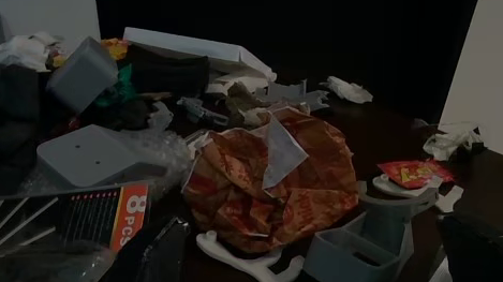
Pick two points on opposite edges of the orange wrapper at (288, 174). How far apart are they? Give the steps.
Real size ≈ 13.4 cm
Opposite edges: (191, 208), (351, 153)
Size in the image = √((351 - 191)² + (208 - 153)²) = 169 px
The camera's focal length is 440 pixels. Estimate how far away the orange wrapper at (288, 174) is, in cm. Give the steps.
Depth = focal length · real size / size in the image = 440 · 13.4 / 169 = 34.9 cm
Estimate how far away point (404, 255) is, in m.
0.313
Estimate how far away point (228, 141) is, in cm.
32.4
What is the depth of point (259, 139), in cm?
31.9
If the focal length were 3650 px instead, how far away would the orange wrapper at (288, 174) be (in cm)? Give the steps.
Depth = focal length · real size / size in the image = 3650 · 13.4 / 169 = 289.4 cm
